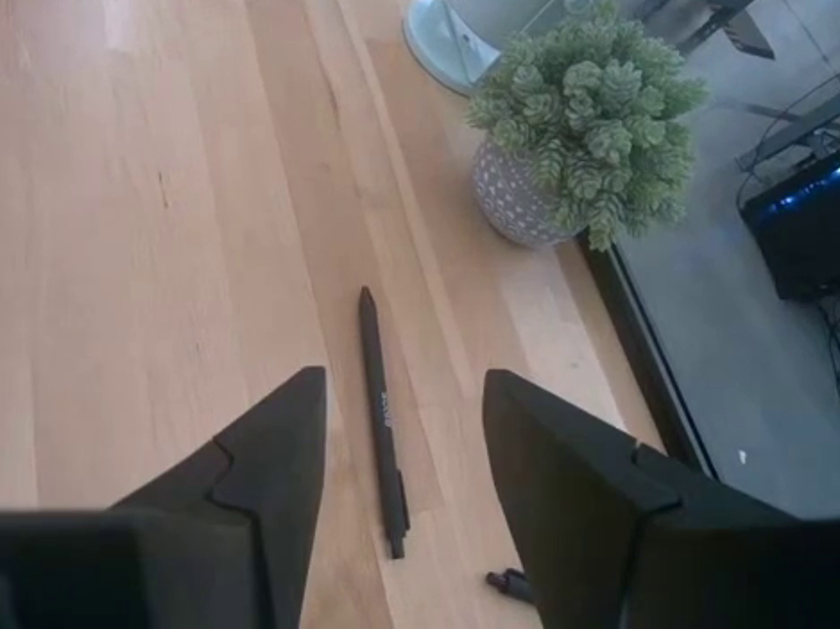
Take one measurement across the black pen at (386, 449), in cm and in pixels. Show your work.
Actual span ≈ 14.4 cm
Edges: (366, 287), (400, 557)
Span in the image = √((400 - 366)² + (557 - 287)²) = 272 px
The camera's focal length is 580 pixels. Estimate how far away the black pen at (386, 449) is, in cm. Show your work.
Distance = focal length × actual span / span in the image = 580 × 14.4 / 272 = 30.7 cm
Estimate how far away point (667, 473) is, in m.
0.07
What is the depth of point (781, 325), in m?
2.07
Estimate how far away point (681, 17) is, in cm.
307.6
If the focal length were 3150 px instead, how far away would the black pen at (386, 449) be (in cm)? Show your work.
Distance = focal length × actual span / span in the image = 3150 × 14.4 / 272 = 166.8 cm
